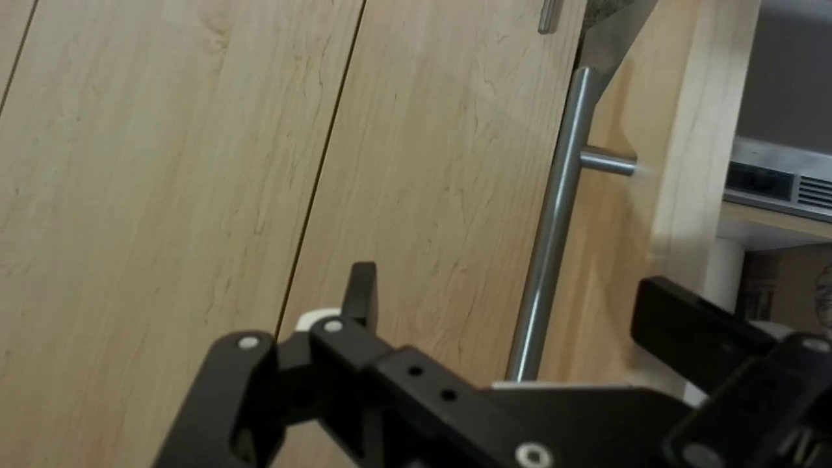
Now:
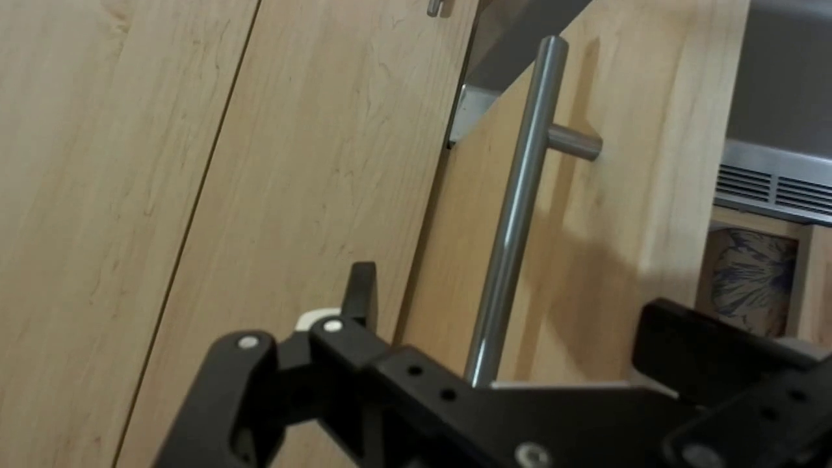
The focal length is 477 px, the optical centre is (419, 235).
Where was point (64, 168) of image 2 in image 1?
[170, 187]
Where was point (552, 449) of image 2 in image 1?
on the gripper
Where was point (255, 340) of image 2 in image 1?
on the gripper
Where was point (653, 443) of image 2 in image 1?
on the gripper
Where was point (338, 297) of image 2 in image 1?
[453, 314]
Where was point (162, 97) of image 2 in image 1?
[266, 115]
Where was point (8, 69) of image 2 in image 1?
[107, 86]
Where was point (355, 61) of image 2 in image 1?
[461, 78]
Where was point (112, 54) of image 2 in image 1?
[213, 71]
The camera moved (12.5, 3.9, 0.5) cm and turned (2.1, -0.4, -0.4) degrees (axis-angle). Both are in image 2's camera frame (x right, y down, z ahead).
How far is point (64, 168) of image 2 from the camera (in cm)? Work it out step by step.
Same point in image 1: (170, 187)
Lens distortion: small
With the camera's turn undone = (170, 187) rotated by (-2.1, 0.4, 0.4) degrees = (175, 203)
Disparity in x = 175 - 64 = 111 px
Pixels from centre = 175 - 419 = -244 px
Depth = (focal length · move right - pixels from centre · move ahead) / disparity = (477 · 12.5 - (-244) · 0.5) / 111 = (5962.5 - (-122)) / 111 = 6084.5 / 111 = 54.8 cm
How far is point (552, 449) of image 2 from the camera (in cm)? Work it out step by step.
Same point in image 1: it moves with the camera, so can't triangulate
Estimated depth ≈ 7.0 cm
